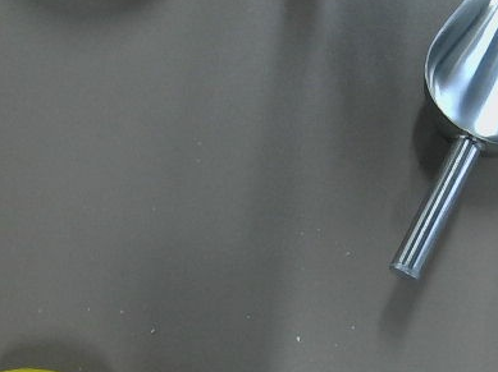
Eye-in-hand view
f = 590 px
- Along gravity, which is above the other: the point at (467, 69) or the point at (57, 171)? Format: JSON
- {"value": "point at (467, 69)"}
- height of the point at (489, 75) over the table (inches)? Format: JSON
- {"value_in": 0.9}
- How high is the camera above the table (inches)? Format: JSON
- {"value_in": 15.8}
